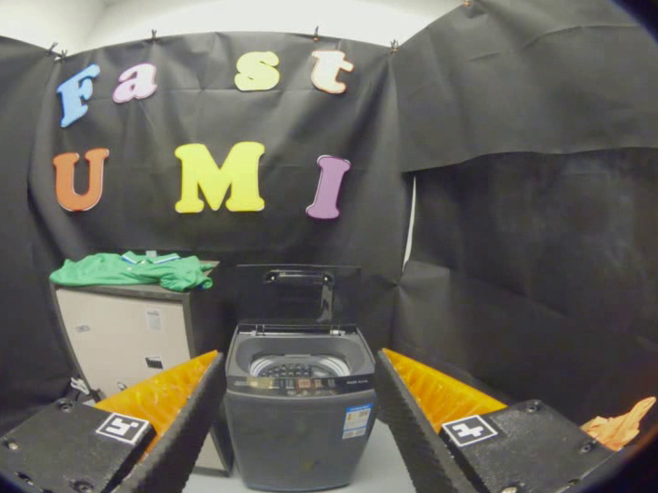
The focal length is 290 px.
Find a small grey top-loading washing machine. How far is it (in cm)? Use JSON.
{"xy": [301, 362], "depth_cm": 80.4}
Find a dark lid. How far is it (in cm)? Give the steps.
Position in the image: (293, 294)
Endpoints: (237, 295), (355, 295)
Span in the image = 355 - 237 = 118 px
Actual span: about 34.4 cm
Depth = focal length * actual span / span in the image = 290 * 34.4 / 118 = 84.5 cm
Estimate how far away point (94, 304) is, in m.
0.535
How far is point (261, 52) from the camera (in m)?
1.020
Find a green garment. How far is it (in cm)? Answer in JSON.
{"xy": [106, 269], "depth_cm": 59.1}
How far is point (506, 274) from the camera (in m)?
0.709
